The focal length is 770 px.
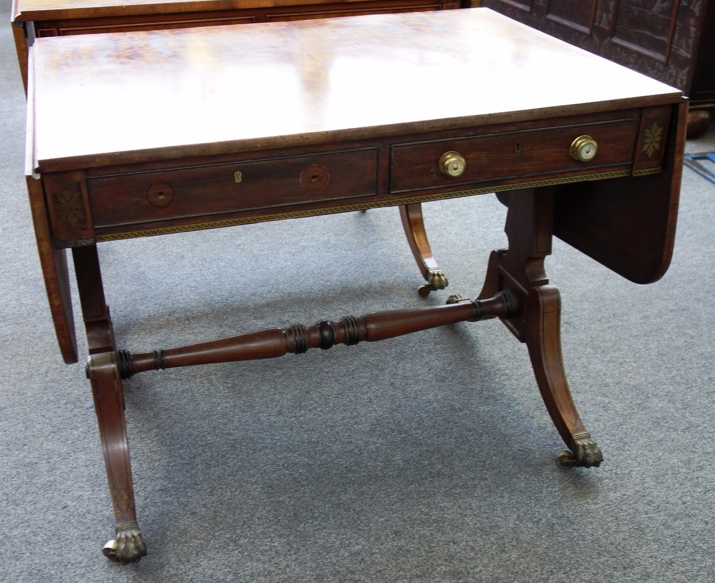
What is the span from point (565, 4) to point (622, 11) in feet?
1.60

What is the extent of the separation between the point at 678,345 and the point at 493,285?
1.98ft

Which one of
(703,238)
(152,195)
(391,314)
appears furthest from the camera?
(703,238)

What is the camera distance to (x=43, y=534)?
1621mm

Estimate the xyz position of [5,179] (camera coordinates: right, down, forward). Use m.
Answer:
(-1.55, -0.49, 3.38)

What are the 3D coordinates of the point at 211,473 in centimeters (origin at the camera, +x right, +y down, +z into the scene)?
(-34, 42, 178)

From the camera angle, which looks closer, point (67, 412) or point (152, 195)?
point (152, 195)

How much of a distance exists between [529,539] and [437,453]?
319 millimetres

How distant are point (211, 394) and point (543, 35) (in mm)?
1258

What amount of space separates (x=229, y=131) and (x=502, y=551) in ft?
3.27

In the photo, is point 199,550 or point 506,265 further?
point 506,265

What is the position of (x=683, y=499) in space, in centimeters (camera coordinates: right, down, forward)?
(72, 46, 171)

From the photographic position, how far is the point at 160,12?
2254 millimetres

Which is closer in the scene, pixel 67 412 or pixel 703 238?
pixel 67 412

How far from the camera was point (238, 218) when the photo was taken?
1371mm

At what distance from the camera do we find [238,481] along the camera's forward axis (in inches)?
69.3

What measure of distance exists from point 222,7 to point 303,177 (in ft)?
3.89

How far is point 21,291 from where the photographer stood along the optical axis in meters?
2.52

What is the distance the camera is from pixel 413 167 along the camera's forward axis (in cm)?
142

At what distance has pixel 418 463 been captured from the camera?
5.96ft

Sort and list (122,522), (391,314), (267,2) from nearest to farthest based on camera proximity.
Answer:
(122,522), (391,314), (267,2)

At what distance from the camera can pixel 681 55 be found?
3.46 meters

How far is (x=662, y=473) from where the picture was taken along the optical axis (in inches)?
70.1
